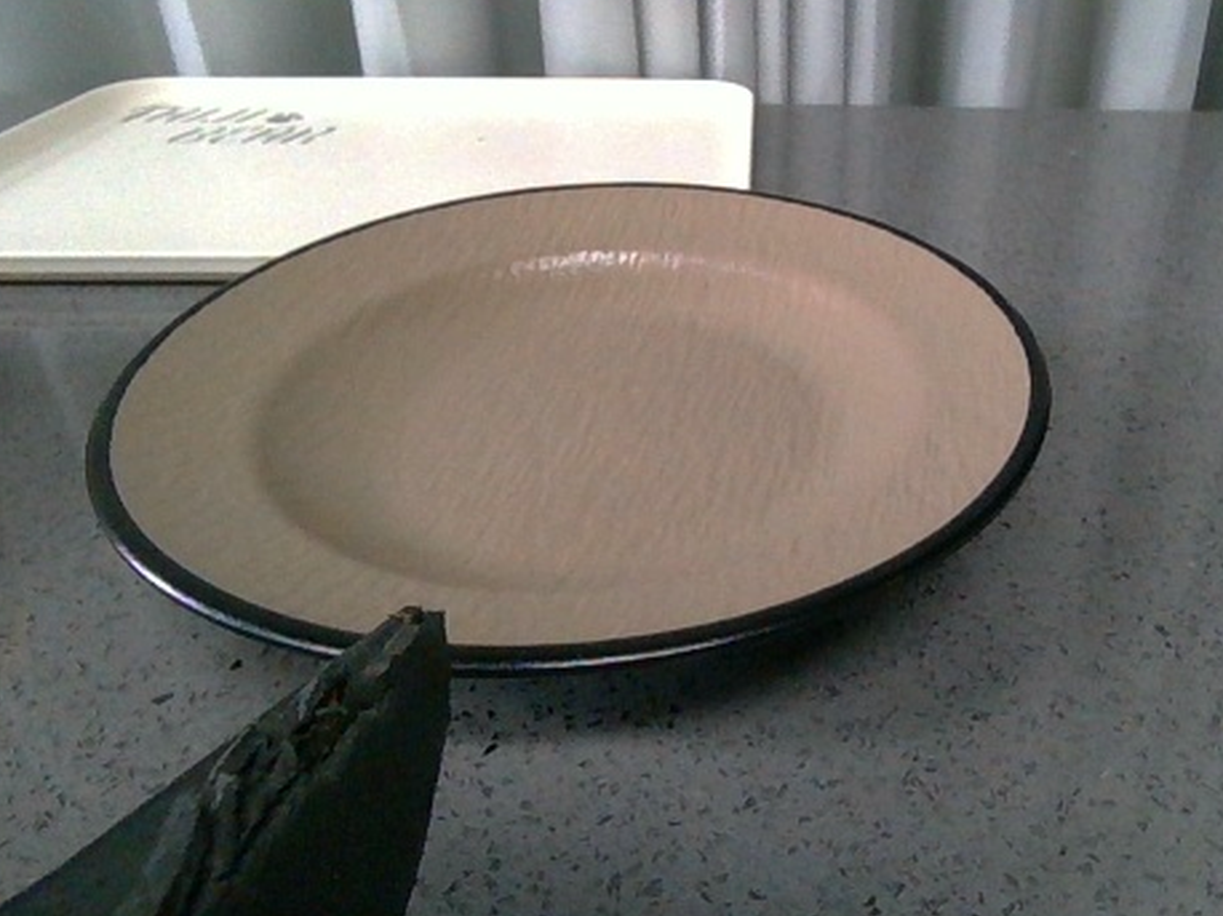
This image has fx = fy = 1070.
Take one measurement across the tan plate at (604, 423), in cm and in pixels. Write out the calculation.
Actual size ≈ 21.0 cm
Edges: (90, 456), (1047, 399)
Size in the image = √((1047 - 90)² + (456 - 399)²) = 959 px
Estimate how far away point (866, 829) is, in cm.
20.3
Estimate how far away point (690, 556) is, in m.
0.249
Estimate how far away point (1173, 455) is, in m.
0.318
